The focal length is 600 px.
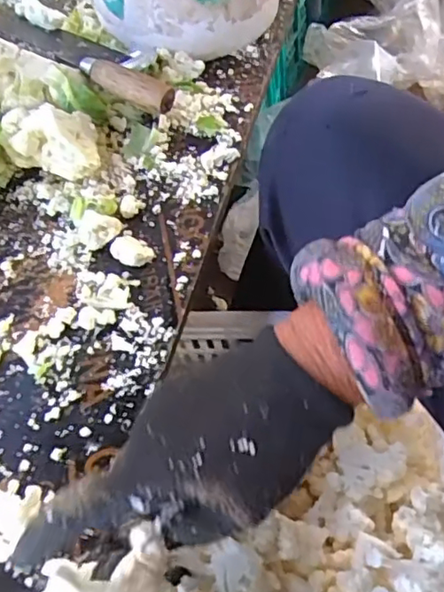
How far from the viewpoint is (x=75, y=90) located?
598 mm

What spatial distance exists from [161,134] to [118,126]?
0.164 feet

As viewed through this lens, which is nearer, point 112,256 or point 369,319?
point 369,319

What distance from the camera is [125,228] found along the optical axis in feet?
1.83

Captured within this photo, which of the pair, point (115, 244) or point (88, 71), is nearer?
point (115, 244)

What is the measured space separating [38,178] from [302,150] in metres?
0.29

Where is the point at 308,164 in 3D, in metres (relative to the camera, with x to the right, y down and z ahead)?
(0.064, -0.098, 0.430)

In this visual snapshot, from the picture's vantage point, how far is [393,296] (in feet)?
0.94

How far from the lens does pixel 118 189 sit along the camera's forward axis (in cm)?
58.6

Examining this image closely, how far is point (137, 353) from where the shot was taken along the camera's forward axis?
50.0cm

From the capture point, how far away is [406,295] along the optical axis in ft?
0.94

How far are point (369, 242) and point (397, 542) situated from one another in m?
0.34

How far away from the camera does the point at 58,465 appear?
463 millimetres

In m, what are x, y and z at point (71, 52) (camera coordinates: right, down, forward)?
(-0.159, -0.259, 0.625)

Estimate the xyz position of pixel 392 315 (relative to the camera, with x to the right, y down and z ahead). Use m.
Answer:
(0.080, 0.008, 0.280)

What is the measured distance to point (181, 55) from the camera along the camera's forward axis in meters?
0.66

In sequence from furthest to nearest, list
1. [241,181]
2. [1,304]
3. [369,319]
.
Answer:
[241,181] → [1,304] → [369,319]

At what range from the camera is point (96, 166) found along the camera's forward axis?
56.6 centimetres

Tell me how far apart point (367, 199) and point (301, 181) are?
50mm

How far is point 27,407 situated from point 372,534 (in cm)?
31.6

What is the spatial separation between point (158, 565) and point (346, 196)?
265mm

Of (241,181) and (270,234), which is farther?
(241,181)

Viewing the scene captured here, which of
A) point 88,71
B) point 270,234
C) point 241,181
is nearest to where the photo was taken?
point 270,234
